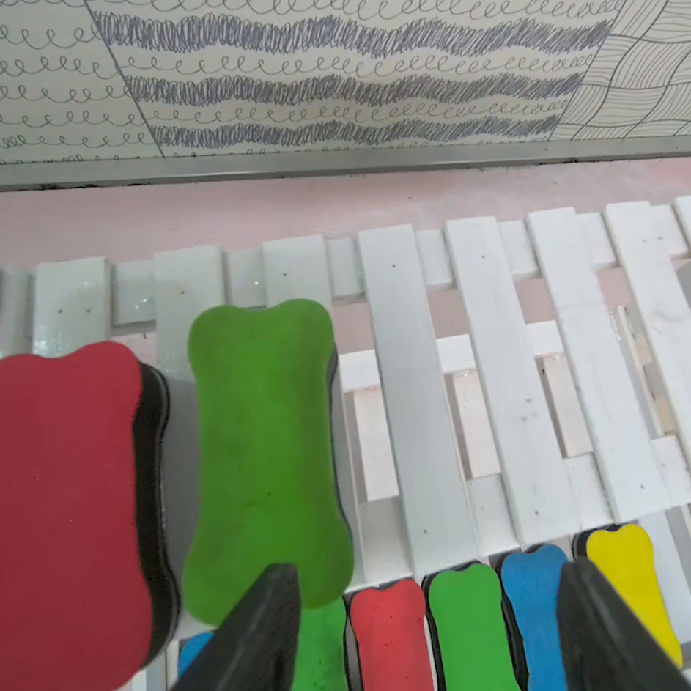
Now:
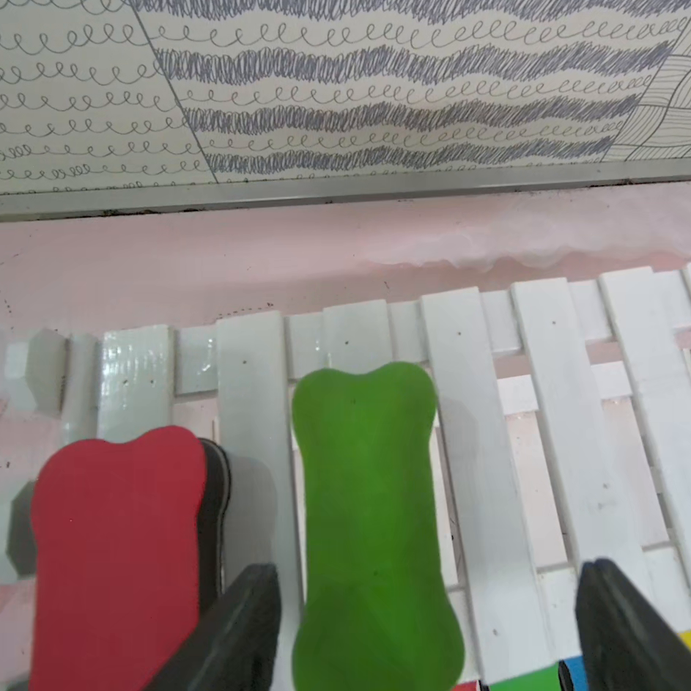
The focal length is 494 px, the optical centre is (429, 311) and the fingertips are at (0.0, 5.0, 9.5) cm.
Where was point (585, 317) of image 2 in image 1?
[512, 252]
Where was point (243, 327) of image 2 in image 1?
[181, 259]
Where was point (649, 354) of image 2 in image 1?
[571, 286]
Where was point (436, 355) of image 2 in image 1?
[371, 287]
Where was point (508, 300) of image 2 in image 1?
[441, 237]
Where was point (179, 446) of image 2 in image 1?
[115, 360]
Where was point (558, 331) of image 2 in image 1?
[486, 264]
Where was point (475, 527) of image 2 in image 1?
[409, 441]
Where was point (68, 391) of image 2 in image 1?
[0, 321]
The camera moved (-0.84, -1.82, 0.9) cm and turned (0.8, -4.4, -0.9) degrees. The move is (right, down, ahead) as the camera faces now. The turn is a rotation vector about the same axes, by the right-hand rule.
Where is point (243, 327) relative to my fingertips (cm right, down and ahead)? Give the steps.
In image 1: (181, 259)
Lens distortion: small, but non-square pixels can throw off triangulation
Depth by eye ≈ 14.8 cm
Right of the camera = (x − centre x) × depth ÷ focal length = (243 − 429) × 14.8 ÷ 494 = -5.6 cm
Down from the camera = (y − centre y) × depth ÷ focal length = (327 − 311) × 14.8 ÷ 494 = 0.5 cm
From the fingertips = (right, down, depth) − fingertips = (-5.6, 0.5, 14.8) − (0.0, 5.0, 9.5) = (-5.6, -4.5, 5.3) cm
Between the fingers? no
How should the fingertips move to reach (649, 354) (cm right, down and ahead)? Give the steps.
In image 1: (571, 286)
Lens distortion: small
With the camera's turn undone = (571, 286) rotated by (-0.8, 4.4, 0.9) degrees = (613, 295)
Shift in y = 295 − 354 = -59 px
Pixels from centre = 295 − 311 = -16 px
Depth = (focal length × move down − pixels from centre × move ahead) ÷ shift = (494 × (-1.82) − (-16) × 0.9) ÷ (-59) = (-899.08 − (-14.4)) ÷ (-59) = -884.68 ÷ (-59) = 15.0 cm
Right of the camera = (x − centre x) × depth ÷ focal length = (649 − 429) × 15.0 ÷ 494 = 6.7 cm
Down from the camera = (y − centre y) × depth ÷ focal length = (354 − 311) × 15.0 ÷ 494 = 1.3 cm
From the fingertips = (right, down, depth) − fingertips = (6.7, 1.3, 15.0) − (0.0, 5.0, 9.5) = (6.7, -3.7, 5.5) cm
Between the fingers? no
